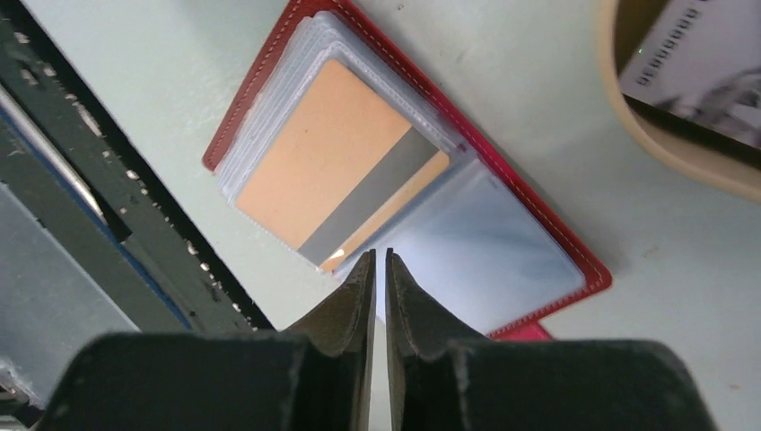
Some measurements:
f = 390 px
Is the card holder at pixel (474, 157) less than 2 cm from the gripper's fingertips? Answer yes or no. no
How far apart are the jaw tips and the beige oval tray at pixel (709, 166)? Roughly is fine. 10 cm
